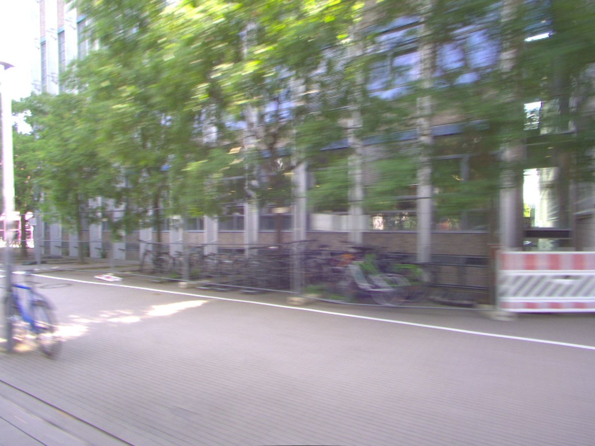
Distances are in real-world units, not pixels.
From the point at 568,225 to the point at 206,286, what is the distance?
52.8ft

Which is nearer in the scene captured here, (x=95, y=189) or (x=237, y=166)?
(x=237, y=166)

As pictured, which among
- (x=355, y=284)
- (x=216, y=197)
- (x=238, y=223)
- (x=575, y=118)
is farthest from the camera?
(x=238, y=223)

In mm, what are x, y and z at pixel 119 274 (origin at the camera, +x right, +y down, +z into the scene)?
(-5445, 1507, 11175)

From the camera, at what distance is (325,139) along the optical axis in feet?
17.7

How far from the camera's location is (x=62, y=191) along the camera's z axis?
10.4 metres

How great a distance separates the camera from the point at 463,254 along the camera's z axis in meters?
12.9

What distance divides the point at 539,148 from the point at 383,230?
764 cm

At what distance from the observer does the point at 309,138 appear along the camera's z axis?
529 cm

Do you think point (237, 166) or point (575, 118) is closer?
point (575, 118)

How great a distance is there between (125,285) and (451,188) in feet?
26.1

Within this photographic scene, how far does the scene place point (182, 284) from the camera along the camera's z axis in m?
9.05

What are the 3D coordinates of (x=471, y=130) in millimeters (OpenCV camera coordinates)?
(2459, -1262, 5170)

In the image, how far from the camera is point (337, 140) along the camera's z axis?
532 centimetres

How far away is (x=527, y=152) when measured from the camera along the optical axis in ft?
16.1

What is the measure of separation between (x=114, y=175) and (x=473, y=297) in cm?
925

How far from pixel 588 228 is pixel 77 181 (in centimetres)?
1645

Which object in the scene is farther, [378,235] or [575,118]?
[378,235]

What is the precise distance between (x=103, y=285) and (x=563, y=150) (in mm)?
11299

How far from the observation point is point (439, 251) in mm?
13300

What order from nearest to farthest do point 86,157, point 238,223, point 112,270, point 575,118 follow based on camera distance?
1. point 575,118
2. point 86,157
3. point 112,270
4. point 238,223

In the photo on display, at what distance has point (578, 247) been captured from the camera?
14.9m

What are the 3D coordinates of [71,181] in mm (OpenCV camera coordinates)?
(-6659, -1184, 10864)
